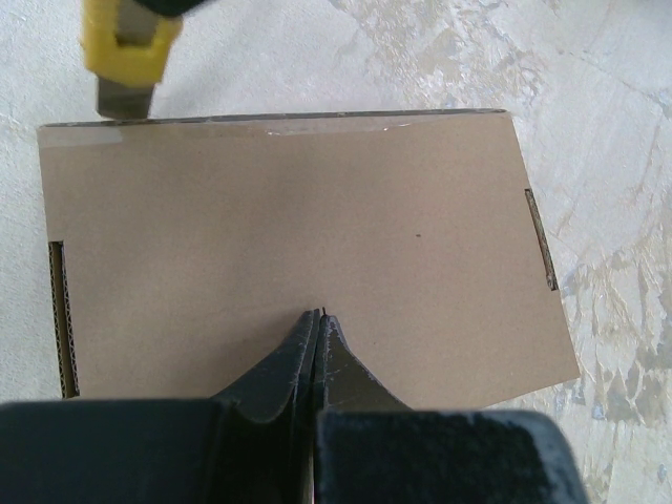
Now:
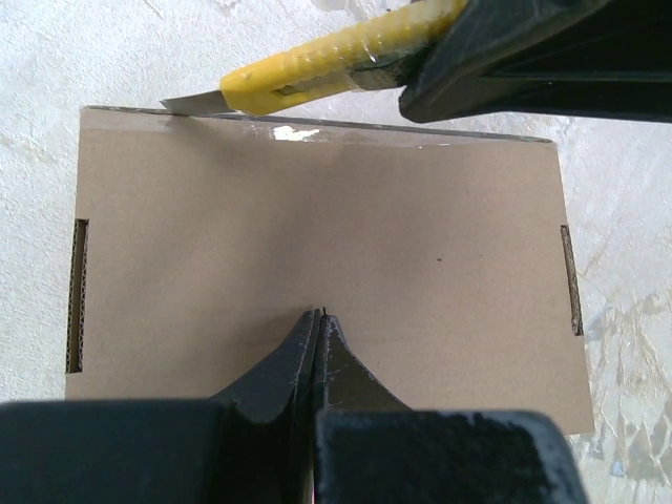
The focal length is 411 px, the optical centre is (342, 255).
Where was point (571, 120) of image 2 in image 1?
[535, 91]
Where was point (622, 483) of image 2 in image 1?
[602, 425]
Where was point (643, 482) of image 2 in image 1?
[621, 423]
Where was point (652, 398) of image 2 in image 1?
[625, 346]
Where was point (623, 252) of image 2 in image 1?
[590, 213]
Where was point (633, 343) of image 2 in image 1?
[605, 297]
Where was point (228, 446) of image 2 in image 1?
on the gripper
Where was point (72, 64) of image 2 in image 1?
[48, 45]
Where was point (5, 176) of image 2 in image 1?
out of view
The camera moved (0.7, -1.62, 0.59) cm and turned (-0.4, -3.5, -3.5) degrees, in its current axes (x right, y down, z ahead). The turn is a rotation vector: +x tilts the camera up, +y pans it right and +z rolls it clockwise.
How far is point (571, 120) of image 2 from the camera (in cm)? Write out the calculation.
Same point in image 1: (535, 91)
Lens distortion: small
Without the rotation = (535, 91) rotated by (0.4, 3.5, 3.5) degrees = (577, 96)
Shift in y = 96 - 120 = -24 px
Pixels from centre = 96 - 255 = -159 px
Depth = (focal length * move down - pixels from centre * move ahead) / shift = (411 * (-1.62) - (-159) * 0.59) / (-24) = (-665.82 - (-93.81)) / (-24) = -572.01 / (-24) = 23.8 cm
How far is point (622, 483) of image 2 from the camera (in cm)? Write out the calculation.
Same point in image 1: (602, 425)
Lens distortion: small
Without the rotation = (602, 425) rotated by (0.4, 3.5, 3.5) degrees = (626, 445)
Shift in y = 445 - 483 = -38 px
Pixels from centre = 445 - 255 = 190 px
Depth = (focal length * move down - pixels from centre * move ahead) / shift = (411 * (-1.62) - 190 * 0.59) / (-38) = (-665.82 - 112.1) / (-38) = -777.92 / (-38) = 20.5 cm
